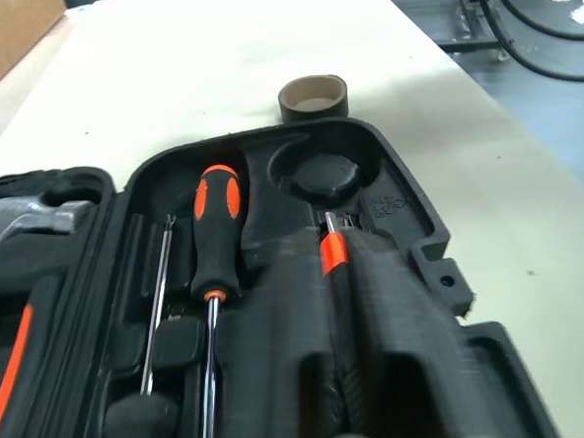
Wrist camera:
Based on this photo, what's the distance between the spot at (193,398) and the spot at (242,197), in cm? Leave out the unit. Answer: 10.0
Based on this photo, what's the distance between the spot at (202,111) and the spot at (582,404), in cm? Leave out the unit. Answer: 28.1
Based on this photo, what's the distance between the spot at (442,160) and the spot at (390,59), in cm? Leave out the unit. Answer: 13.9
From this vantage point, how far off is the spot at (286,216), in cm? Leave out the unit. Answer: 17.9
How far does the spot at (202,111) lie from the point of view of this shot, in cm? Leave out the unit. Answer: 30.2
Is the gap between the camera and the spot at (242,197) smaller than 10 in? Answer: Yes
